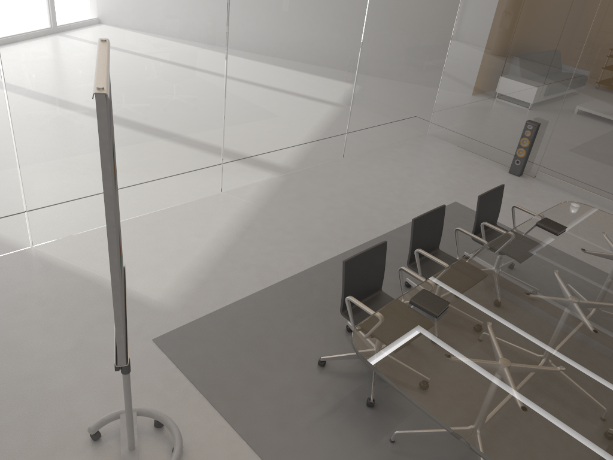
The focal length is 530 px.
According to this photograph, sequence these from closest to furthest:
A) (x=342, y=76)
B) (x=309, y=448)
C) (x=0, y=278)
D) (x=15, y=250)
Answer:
1. (x=309, y=448)
2. (x=0, y=278)
3. (x=15, y=250)
4. (x=342, y=76)

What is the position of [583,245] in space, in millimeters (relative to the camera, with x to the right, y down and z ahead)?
(2062, 118, 3945)

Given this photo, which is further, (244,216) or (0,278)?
(244,216)

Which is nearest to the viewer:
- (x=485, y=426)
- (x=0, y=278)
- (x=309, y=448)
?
(x=485, y=426)

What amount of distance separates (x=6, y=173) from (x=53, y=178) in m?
0.35

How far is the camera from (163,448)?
9.52ft

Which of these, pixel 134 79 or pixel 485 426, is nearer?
pixel 485 426

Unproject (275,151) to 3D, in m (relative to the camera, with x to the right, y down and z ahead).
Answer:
(-0.34, -0.86, 5.82)

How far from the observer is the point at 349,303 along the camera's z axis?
10.6ft

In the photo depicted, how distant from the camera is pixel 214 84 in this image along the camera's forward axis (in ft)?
15.9

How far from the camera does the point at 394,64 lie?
6602mm

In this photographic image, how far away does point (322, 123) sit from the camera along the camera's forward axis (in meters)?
6.15

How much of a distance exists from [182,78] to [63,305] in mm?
2129

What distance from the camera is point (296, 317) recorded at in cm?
396

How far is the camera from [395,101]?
6.96m

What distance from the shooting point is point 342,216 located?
540cm

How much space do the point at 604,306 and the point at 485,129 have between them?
436cm

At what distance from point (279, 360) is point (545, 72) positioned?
16.5 ft

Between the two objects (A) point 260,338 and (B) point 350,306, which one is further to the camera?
(A) point 260,338

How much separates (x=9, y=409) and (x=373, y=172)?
181 inches

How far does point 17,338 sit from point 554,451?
126 inches

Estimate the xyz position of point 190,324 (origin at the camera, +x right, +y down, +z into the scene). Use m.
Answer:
(-0.82, 0.67, 3.77)

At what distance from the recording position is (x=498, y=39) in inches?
265
